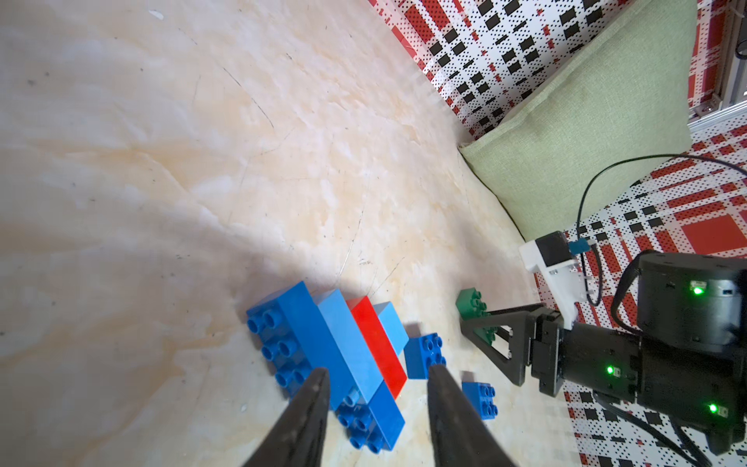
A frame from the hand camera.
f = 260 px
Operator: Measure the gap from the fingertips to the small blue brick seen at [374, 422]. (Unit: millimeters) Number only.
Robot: 84
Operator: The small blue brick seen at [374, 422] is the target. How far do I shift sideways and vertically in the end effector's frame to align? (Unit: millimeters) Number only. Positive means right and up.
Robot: [-2, -78]
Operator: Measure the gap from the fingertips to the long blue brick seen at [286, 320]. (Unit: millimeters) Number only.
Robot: 61
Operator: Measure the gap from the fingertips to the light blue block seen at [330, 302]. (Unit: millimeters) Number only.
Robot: 68
